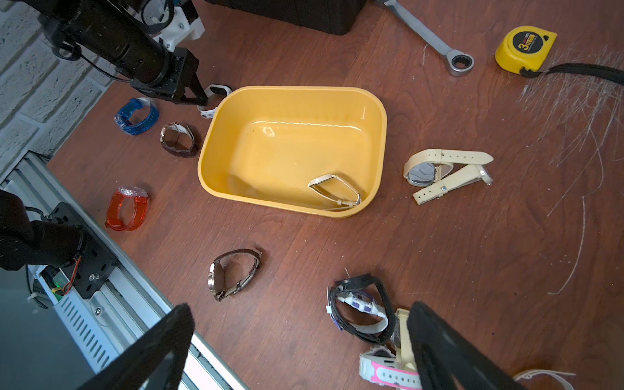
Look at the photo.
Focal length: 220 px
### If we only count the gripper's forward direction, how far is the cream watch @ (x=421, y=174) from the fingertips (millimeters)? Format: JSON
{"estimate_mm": 200}

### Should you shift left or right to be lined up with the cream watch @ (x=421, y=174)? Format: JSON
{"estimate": "right"}

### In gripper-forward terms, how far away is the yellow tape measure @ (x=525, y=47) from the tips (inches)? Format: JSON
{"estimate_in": 11.1}

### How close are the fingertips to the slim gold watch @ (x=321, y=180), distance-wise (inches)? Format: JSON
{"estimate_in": 9.0}

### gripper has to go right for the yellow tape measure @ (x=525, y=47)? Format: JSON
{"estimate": true}

